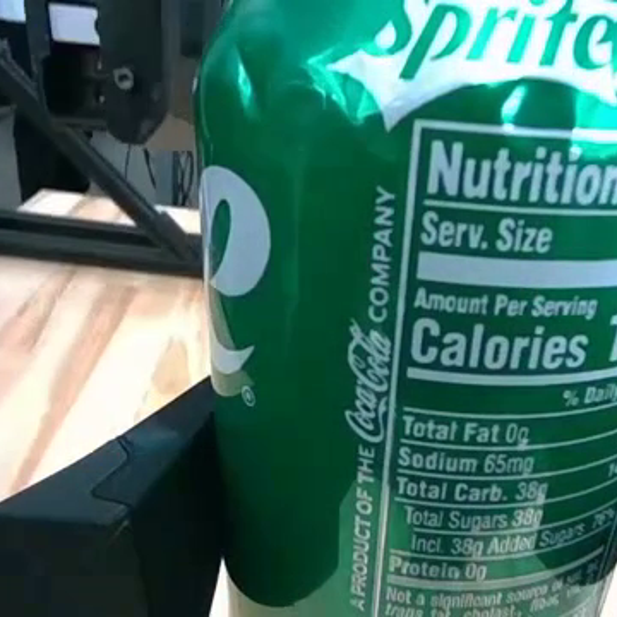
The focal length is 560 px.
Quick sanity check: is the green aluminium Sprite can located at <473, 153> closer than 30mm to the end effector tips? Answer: no
